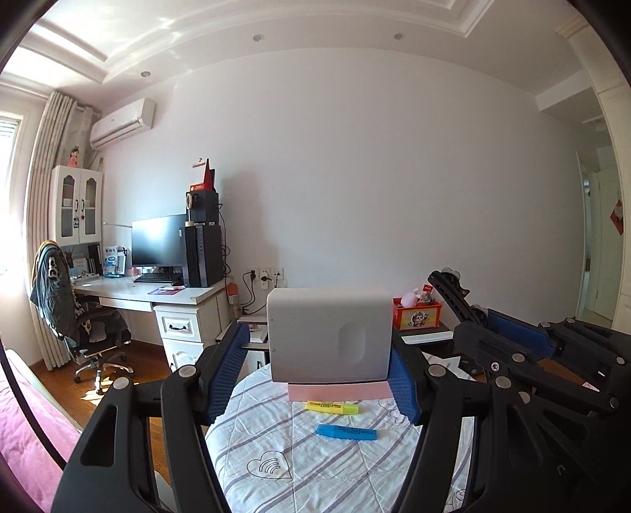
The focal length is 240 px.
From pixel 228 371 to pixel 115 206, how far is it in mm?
2410

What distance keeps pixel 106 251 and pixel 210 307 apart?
1.42 meters

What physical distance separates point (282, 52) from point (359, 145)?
108.9cm

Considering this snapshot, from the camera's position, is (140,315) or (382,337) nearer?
(382,337)

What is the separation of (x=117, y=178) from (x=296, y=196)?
1723 millimetres

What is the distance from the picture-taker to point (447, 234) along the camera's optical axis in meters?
1.56

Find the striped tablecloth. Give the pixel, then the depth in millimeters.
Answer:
[276, 450], 297 millimeters

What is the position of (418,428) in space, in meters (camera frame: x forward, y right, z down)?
(0.319, 0.191, 0.297)

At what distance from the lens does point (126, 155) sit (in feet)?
5.28

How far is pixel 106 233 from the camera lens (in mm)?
1696

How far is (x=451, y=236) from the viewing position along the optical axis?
1.56 meters

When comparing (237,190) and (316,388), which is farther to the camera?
(237,190)

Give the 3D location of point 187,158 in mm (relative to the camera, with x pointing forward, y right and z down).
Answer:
(1591, -942, -777)

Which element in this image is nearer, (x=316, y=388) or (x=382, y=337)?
(x=382, y=337)

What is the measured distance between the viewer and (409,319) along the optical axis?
141.8 centimetres

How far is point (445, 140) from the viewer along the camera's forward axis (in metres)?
1.49

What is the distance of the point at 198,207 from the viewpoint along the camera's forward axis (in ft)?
4.37

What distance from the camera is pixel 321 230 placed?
5.246ft
